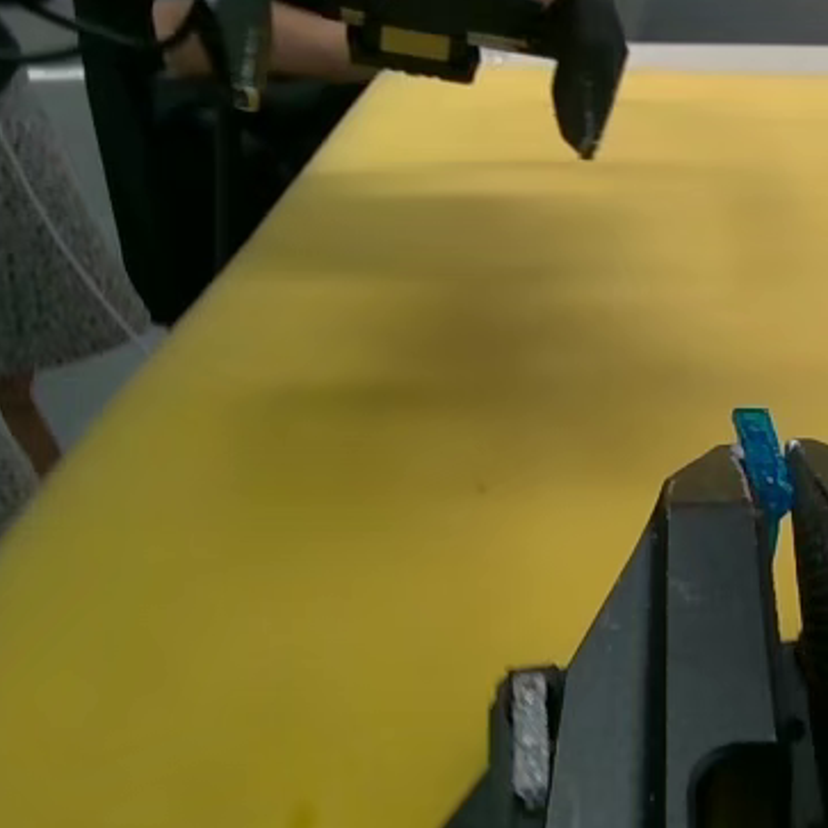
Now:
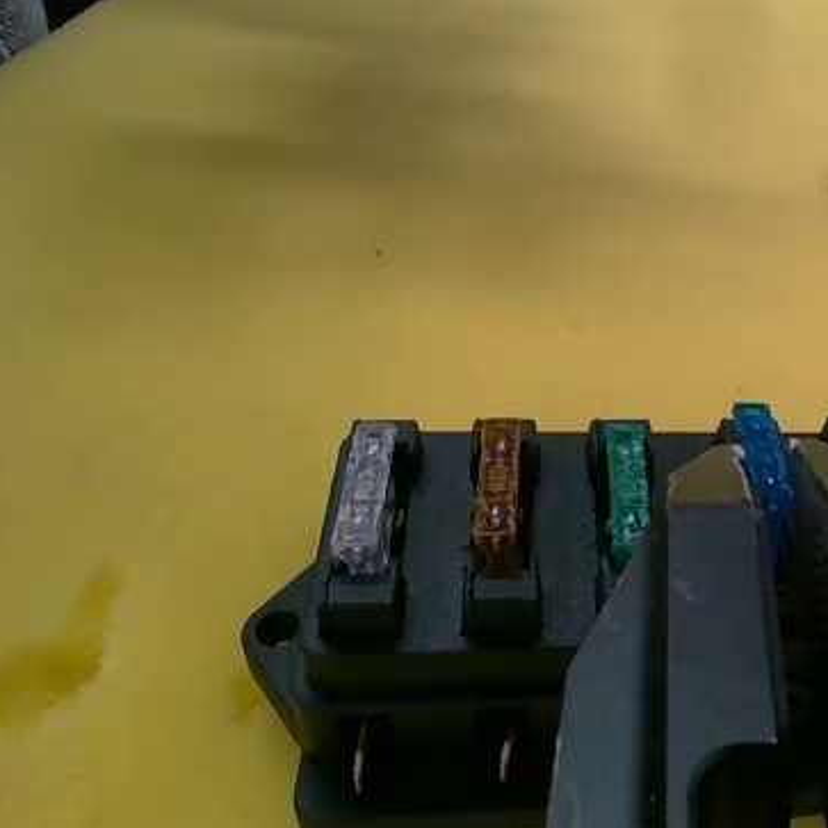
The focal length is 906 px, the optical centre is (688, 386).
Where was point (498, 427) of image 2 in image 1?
hidden
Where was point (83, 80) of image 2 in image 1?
[213, 350]
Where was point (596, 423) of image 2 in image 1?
hidden
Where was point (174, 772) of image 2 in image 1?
out of view
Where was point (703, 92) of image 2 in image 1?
[736, 293]
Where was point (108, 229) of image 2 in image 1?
[256, 490]
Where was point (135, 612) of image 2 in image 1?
out of view
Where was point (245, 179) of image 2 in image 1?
[360, 429]
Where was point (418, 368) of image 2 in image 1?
[530, 593]
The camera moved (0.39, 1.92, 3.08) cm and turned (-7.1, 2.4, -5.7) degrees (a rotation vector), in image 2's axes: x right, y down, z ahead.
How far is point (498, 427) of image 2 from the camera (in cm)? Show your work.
In image 1: hidden, so can't triangulate
Depth by eye ≈ 12.8 cm
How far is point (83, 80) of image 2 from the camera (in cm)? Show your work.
In image 1: (213, 350)
Lens distortion: too large to triangulate
Depth by eye ≈ 22.2 cm
